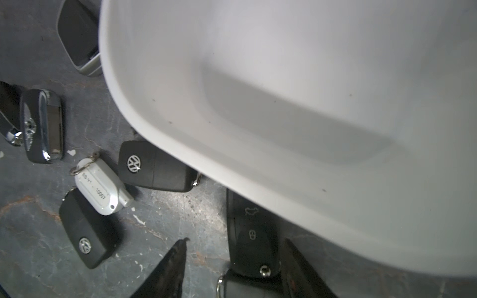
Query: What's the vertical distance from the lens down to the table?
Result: ~0.119 m
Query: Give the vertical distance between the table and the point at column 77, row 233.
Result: ~0.017 m
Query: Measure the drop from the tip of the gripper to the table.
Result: ~0.027 m
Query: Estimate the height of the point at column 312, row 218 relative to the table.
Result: ~0.062 m
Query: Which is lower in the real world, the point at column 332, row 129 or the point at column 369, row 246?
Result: the point at column 332, row 129
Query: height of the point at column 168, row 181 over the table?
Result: ~0.016 m
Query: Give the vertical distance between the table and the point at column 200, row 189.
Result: ~0.000 m
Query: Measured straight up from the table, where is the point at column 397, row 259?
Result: ~0.065 m
